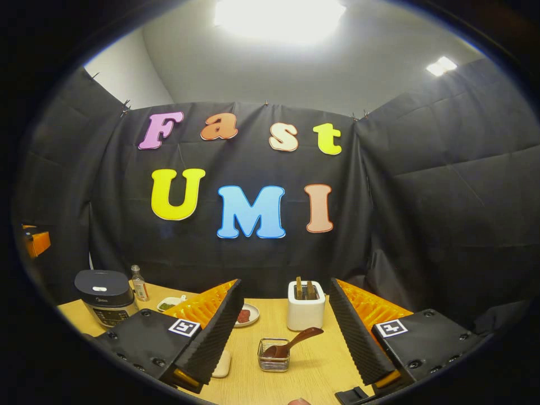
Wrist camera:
What's the z-distance of the white container at (305, 306) from the camera? (in centimetres) 46.4cm
delta depth the spot at (292, 72) vs the spot at (313, 165)? (in centimetres) 73.3cm
What's the 3D distance the spot at (374, 180) to the white container at (305, 306)? (in centimetres) 92.3cm
